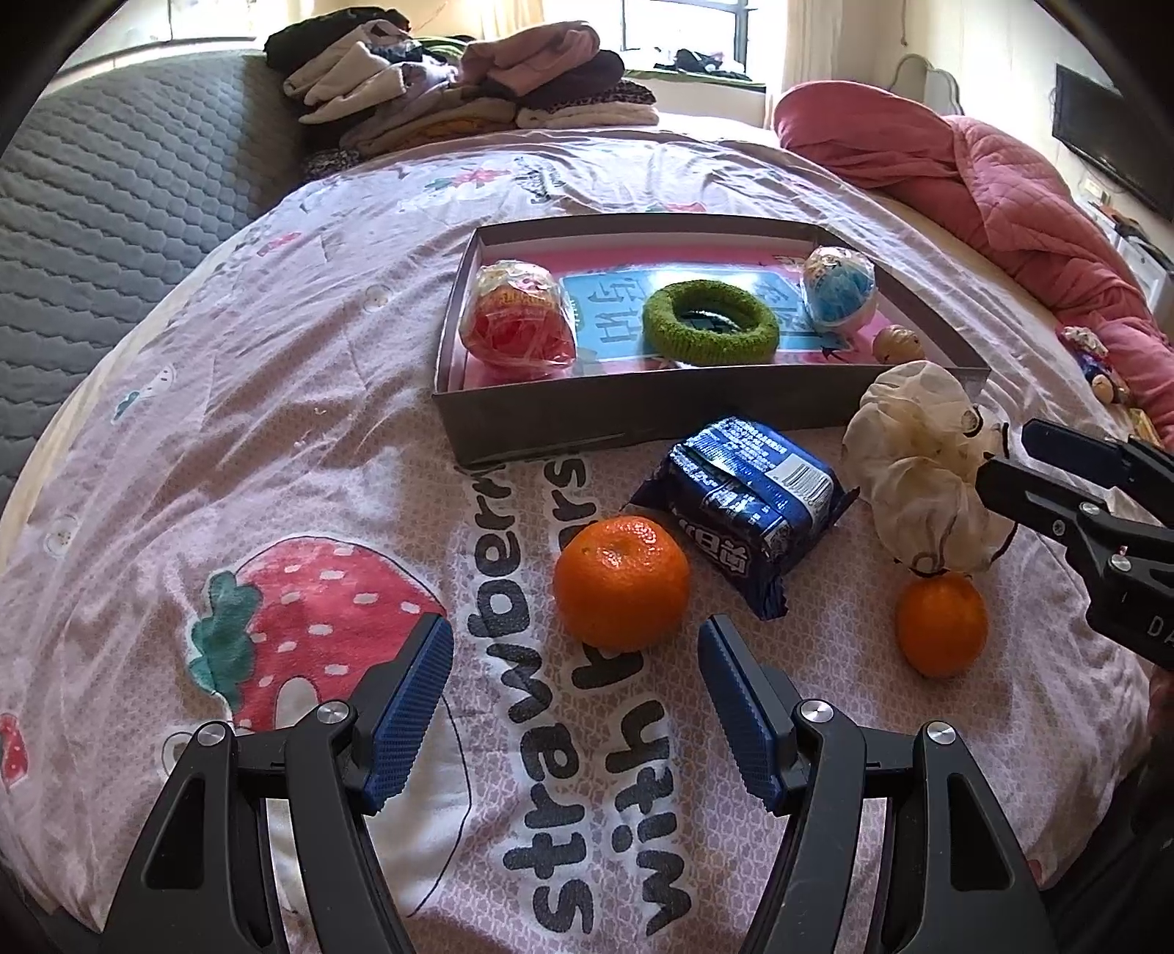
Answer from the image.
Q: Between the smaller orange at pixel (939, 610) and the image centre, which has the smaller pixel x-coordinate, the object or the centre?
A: the centre
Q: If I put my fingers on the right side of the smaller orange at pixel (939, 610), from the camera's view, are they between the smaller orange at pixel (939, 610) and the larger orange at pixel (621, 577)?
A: no
